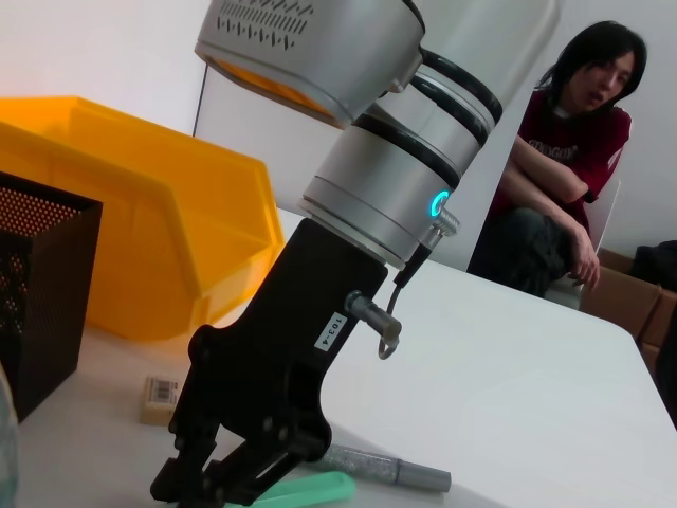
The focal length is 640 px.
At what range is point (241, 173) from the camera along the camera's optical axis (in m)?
0.517

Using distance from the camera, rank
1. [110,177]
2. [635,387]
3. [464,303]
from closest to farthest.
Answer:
[110,177], [635,387], [464,303]

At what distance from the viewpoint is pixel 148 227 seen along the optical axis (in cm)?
40.9

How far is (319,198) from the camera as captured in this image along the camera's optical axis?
0.871 ft

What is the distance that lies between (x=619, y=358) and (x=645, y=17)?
7.823 ft

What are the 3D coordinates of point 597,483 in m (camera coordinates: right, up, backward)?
(0.178, -0.152, -0.437)

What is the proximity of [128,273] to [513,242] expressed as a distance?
58.73 inches

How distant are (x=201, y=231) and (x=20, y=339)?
0.761 feet

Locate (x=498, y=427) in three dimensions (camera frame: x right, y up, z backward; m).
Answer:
(0.121, -0.124, -0.471)

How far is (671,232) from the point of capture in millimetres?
2806

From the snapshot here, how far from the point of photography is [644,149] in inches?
107.56

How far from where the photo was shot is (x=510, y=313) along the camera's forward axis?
2.299 feet

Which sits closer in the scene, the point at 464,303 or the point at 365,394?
the point at 365,394

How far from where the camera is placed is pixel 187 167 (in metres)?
0.531

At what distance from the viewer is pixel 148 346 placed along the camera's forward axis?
17.62 inches

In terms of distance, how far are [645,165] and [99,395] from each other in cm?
282.1

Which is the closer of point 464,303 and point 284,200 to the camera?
point 464,303
